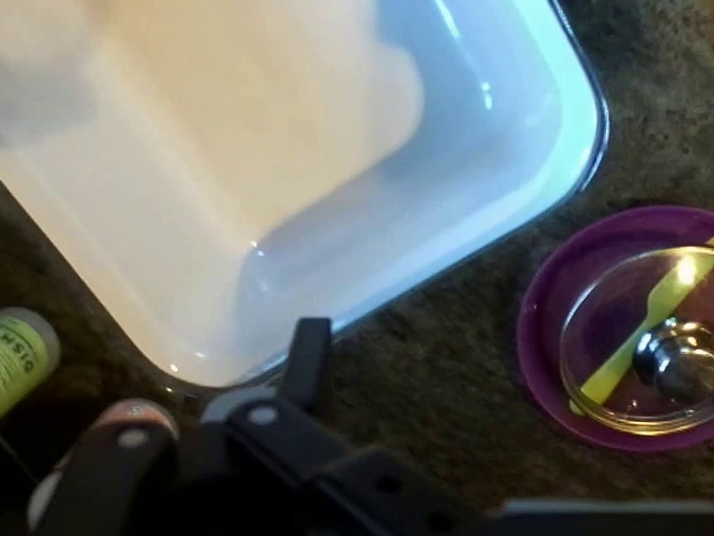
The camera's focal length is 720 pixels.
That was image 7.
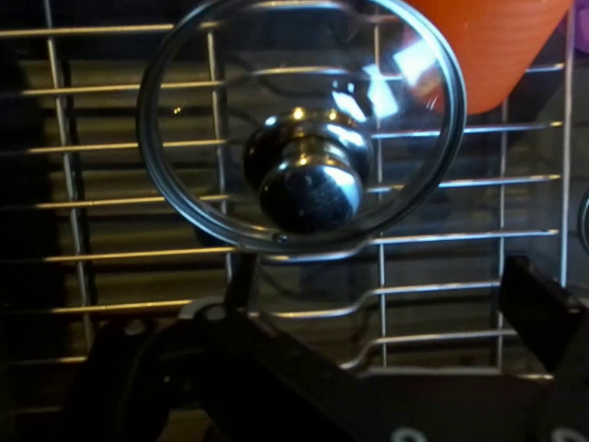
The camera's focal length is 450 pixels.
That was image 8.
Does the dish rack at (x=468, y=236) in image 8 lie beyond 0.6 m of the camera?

no

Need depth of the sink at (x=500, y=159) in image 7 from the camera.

About 0.603 m from the camera.

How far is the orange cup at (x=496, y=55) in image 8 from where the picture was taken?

Its depth is about 0.190 m.

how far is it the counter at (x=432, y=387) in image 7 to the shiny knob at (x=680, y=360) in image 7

Looks like 0.178 m.

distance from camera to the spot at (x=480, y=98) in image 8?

The depth is 0.216 m.

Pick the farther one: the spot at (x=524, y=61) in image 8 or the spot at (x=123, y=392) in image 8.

It would be the spot at (x=524, y=61) in image 8.

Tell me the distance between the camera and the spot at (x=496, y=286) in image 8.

I'd estimate 0.290 m.

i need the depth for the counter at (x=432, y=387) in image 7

About 0.549 m from the camera.

